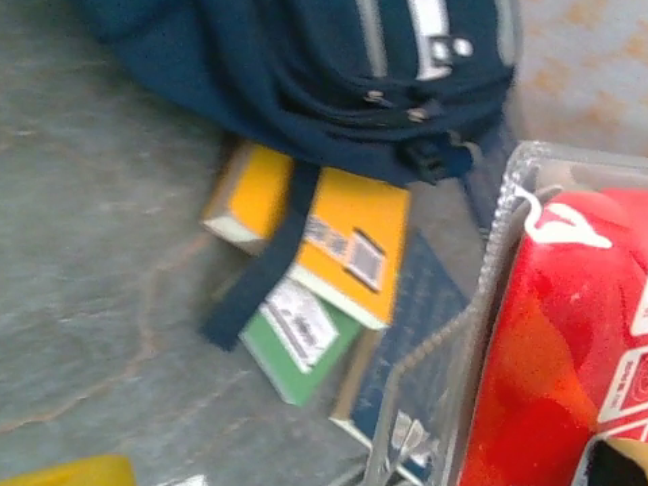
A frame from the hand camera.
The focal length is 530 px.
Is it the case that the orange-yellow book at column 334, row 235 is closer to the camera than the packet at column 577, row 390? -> no
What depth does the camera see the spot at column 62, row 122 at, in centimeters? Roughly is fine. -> approximately 27 cm
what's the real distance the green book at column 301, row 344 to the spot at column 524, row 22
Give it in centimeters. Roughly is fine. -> approximately 65 cm
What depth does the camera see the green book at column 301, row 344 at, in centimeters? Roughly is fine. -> approximately 34 cm
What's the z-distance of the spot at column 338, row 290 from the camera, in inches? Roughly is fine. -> approximately 14 in
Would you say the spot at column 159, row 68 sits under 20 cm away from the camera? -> no
